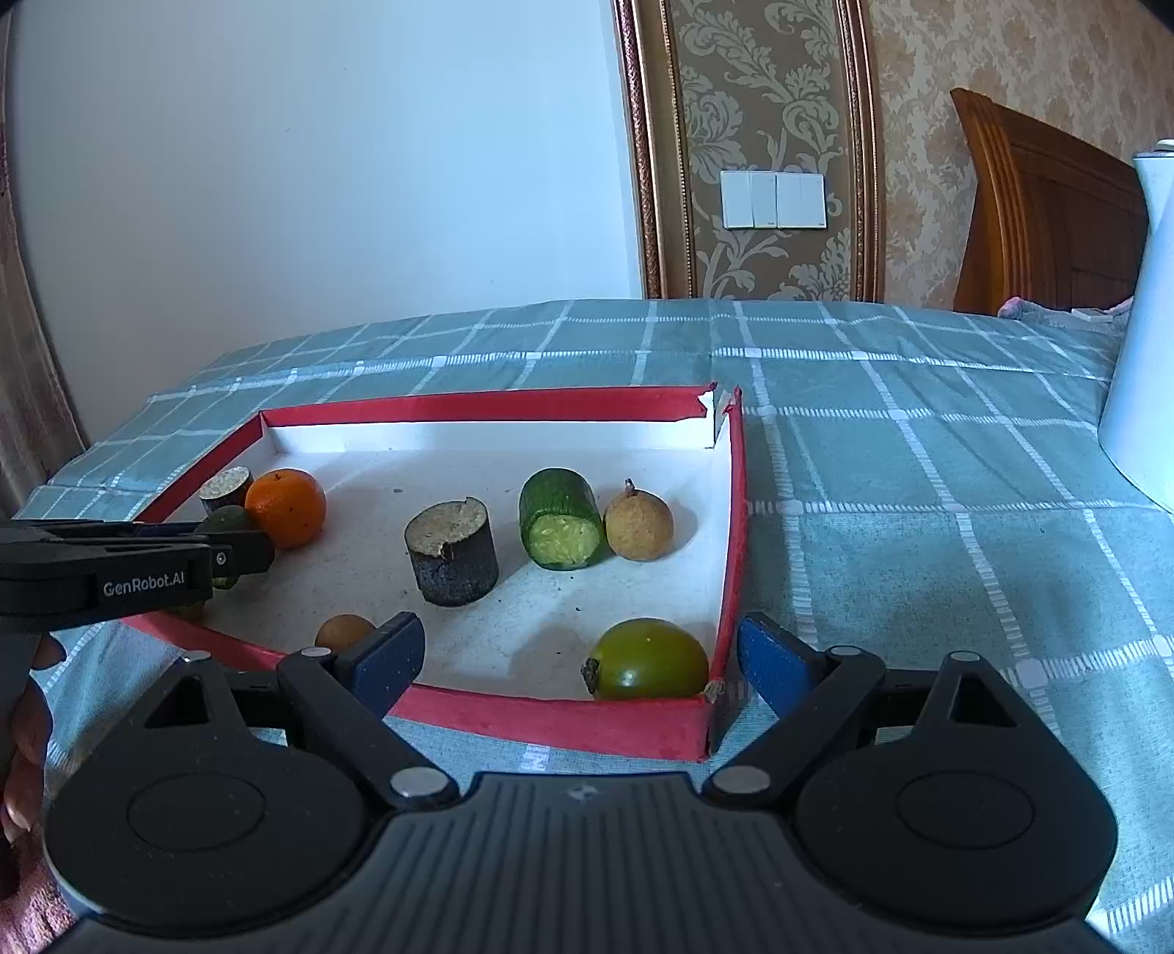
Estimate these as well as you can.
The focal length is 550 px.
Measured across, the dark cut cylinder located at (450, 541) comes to 0.03 metres.
